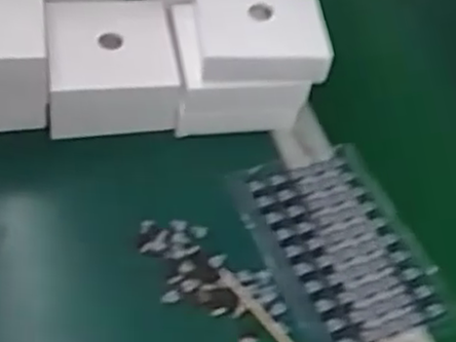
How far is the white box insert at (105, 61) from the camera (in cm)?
64.2
